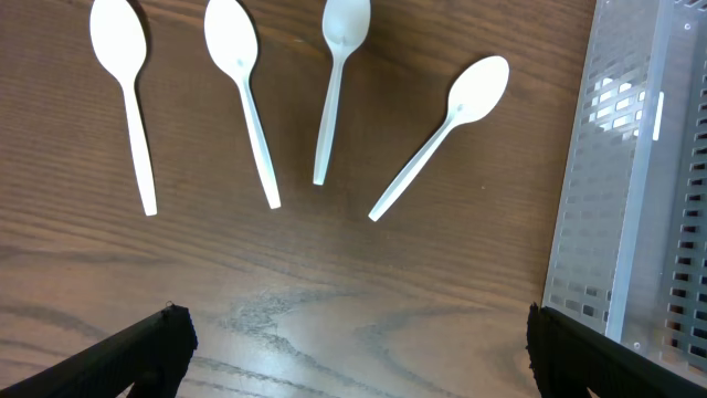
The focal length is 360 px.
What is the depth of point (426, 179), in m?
0.295
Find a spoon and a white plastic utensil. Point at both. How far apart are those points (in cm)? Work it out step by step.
Spoon: pixel (477, 90), depth: about 29.5 cm
White plastic utensil: pixel (232, 42), depth: about 28.0 cm
Difference across the image: about 20.0 cm
Depth difference = 29.5 - 28.0 = 1.5 cm
Total distance = sqrt(difference across the image^2 + depth difference^2) = sqrt(20.0^2 + 1.5^2) = 20.1 cm
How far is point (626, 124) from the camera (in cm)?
24.1
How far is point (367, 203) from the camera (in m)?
0.290
